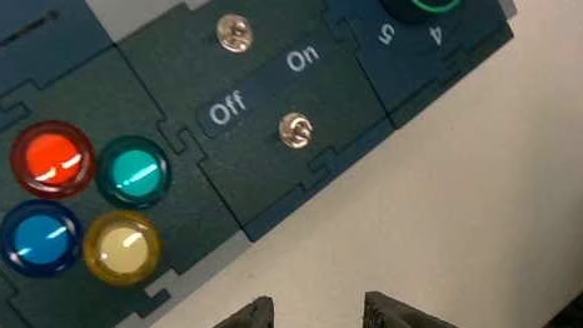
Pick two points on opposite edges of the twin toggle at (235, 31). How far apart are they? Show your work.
Real size ≈ 1.8 cm
Endpoints: (235, 13), (235, 53)
Size in pixels = 53 - 13 = 40 px
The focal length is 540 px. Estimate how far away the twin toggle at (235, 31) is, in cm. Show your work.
Distance = focal length · real size / size in pixels = 540 · 1.8 / 40 = 24.3 cm
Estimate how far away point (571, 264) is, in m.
0.470
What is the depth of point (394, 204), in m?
0.390
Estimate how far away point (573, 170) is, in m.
0.459
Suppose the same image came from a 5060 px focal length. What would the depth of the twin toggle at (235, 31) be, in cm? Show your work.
Distance = focal length · real size / size in pixels = 5060 · 1.8 / 40 = 227.7 cm
